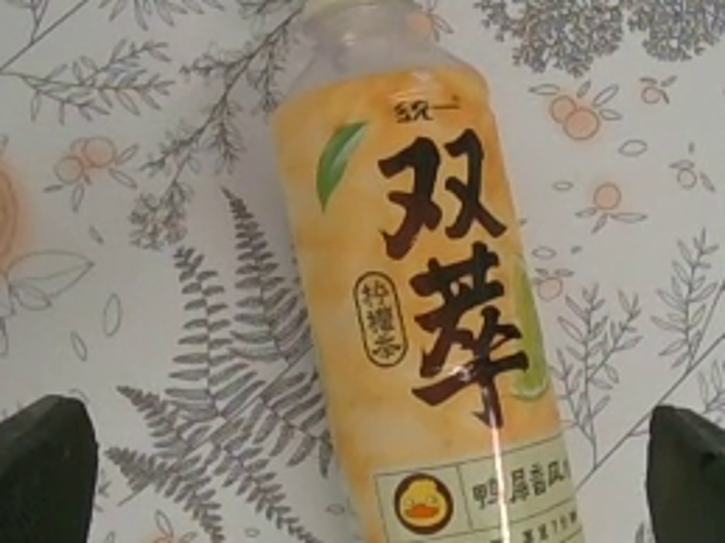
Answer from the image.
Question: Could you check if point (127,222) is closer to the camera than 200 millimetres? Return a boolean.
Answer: false

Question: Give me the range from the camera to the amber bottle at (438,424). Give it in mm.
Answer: Roughly 274 millimetres.

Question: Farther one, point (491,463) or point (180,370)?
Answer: Point (180,370) lies farther out.

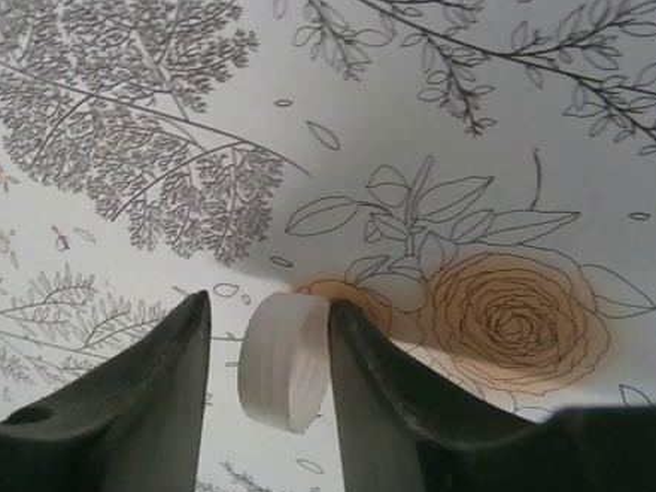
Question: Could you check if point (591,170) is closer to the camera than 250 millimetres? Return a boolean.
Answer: true

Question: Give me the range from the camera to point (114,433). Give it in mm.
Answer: Roughly 63 millimetres.

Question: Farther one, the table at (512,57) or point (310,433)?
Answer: Point (310,433) lies farther out.

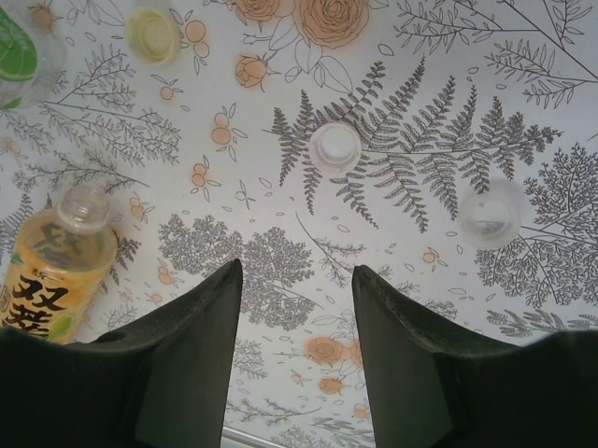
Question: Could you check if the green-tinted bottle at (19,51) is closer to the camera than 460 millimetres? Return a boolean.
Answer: true

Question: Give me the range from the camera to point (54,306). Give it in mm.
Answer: Roughly 259 millimetres.

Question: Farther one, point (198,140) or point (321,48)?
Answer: Point (198,140) lies farther out.

